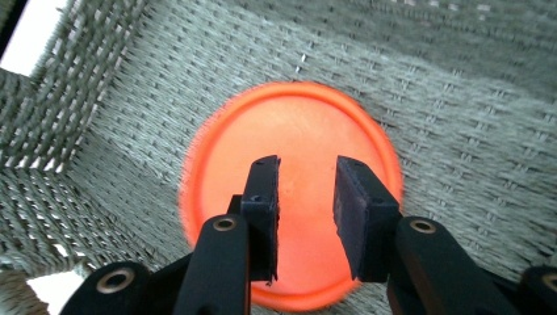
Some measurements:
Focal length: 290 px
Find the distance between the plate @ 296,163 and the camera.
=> 0.193 meters
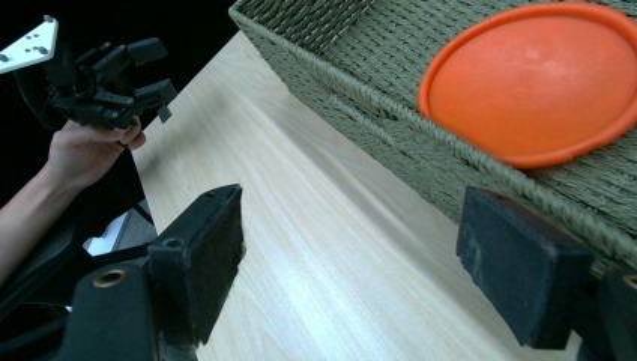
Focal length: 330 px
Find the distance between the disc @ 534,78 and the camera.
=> 0.243 meters
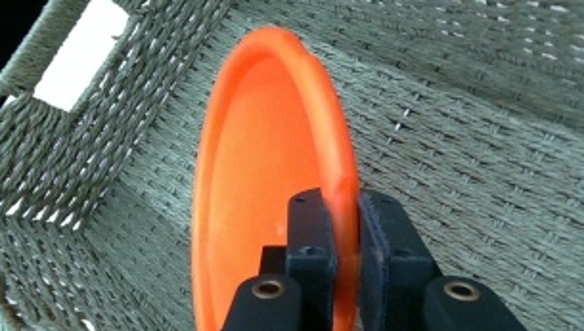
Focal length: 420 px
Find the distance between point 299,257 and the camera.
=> 0.076 meters
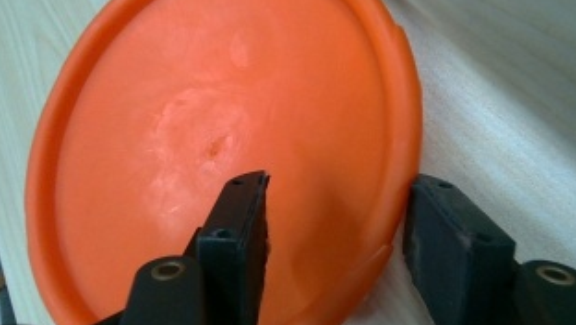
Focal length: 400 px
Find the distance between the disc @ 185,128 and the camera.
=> 0.136 meters
